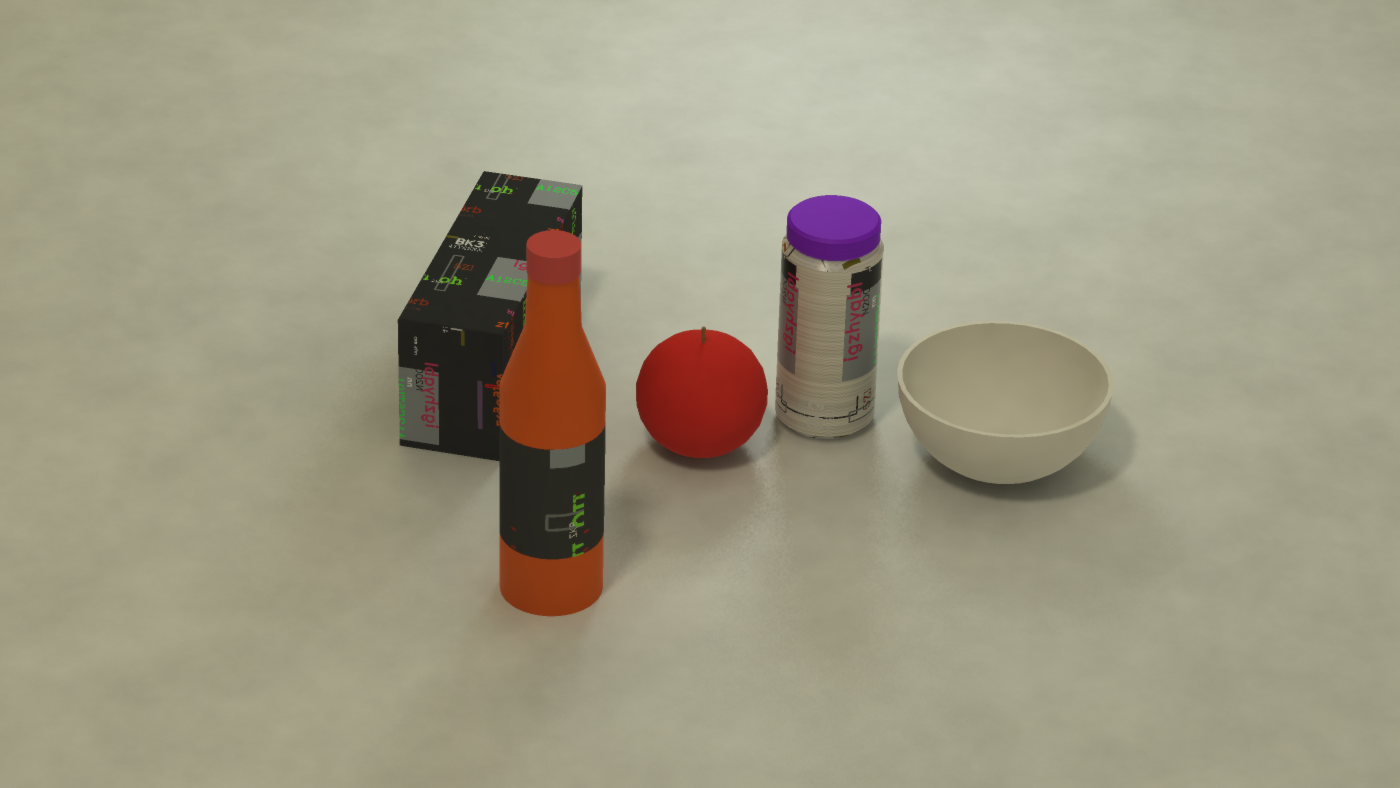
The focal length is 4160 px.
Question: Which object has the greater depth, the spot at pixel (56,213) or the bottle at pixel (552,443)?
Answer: spot at pixel (56,213)

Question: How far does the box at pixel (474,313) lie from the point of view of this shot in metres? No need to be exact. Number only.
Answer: 2.5

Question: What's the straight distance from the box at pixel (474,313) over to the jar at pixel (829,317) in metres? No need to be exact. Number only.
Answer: 0.2

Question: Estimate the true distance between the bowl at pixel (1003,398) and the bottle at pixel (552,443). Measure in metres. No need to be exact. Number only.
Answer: 0.4

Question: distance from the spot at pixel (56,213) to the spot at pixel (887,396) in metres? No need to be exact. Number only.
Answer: 0.6

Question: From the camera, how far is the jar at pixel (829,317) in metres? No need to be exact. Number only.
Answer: 2.5

